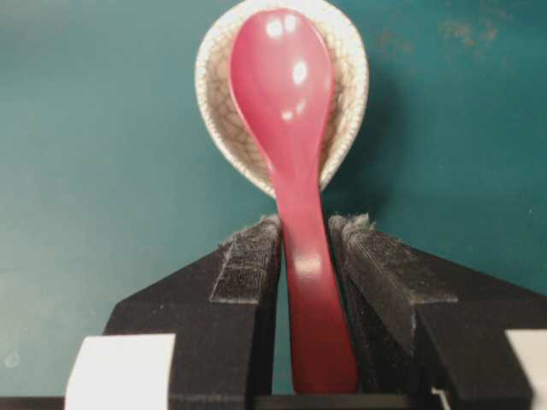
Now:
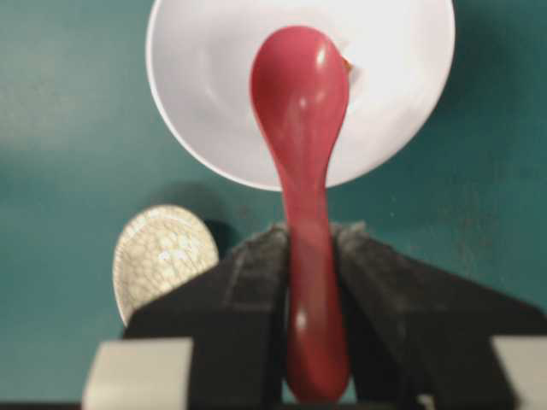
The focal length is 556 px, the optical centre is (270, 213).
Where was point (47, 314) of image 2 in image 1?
[74, 197]
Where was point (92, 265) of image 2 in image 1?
[154, 125]
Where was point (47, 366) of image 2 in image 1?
[65, 273]
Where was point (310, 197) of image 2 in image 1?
moved
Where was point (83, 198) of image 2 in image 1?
[145, 50]
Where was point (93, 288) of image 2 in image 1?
[154, 153]
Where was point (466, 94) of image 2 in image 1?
out of view
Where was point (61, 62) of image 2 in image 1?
out of view
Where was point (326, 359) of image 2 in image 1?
moved
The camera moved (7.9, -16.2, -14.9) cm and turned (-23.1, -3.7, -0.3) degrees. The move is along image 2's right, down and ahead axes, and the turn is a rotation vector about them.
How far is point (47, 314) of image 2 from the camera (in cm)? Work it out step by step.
Same point in image 1: (74, 197)
Lens distortion: small
With the camera's turn undone = (74, 197) rotated by (23.1, 3.7, 0.3) degrees = (97, -41)
Shift in y = -41 - 314 = -355 px
Pixels from centre = -41 - 213 = -254 px
Depth = (focal length * move down - pixels from centre * move ahead) / shift = (556 * (-16.2) - (-254) * (-14.9)) / (-355) = (-9007.2 - 3784.6) / (-355) = -12791.8 / (-355) = 36.0 cm
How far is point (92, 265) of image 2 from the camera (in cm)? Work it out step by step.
Same point in image 1: (154, 125)
Lens distortion: small
With the camera's turn undone = (154, 125) rotated by (23.1, 3.7, 0.3) degrees = (177, -133)
Shift in y = -133 - 265 = -398 px
Pixels from centre = -133 - 213 = -346 px
Depth = (focal length * move down - pixels from centre * move ahead) / shift = (556 * (-16.2) - (-346) * (-14.9)) / (-398) = (-9007.2 - 5155.4) / (-398) = -14162.6 / (-398) = 35.6 cm
